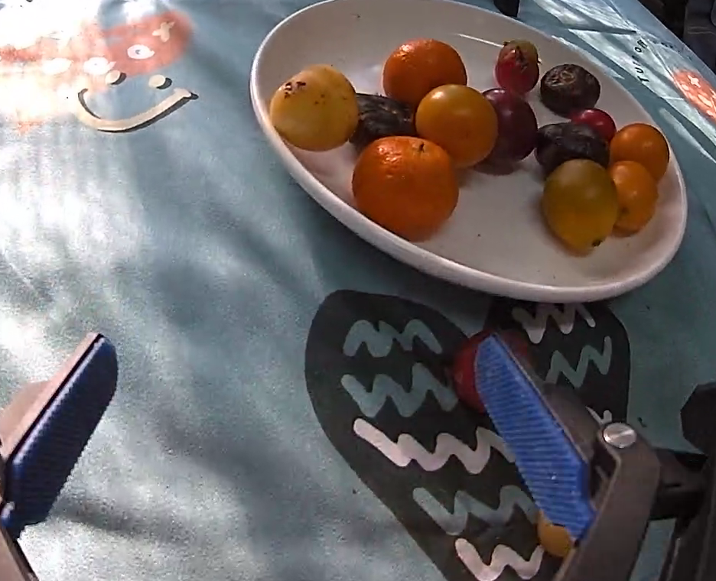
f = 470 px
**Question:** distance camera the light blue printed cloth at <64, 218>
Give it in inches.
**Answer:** 7.1

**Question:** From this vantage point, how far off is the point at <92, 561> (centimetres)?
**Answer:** 11.9

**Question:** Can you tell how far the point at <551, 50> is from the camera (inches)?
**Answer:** 11.7

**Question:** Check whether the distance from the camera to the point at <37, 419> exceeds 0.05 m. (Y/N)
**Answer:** Y

